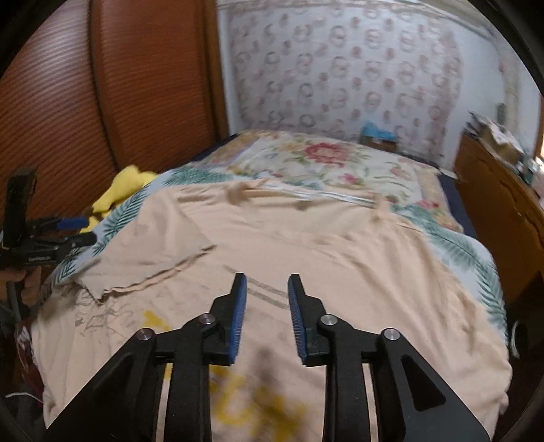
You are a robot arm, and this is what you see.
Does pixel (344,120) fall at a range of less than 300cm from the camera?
Yes
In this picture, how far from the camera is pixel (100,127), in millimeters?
590
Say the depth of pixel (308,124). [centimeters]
184.8
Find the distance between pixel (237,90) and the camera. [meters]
1.866
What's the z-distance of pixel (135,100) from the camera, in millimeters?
677
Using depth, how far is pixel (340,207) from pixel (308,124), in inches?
73.0
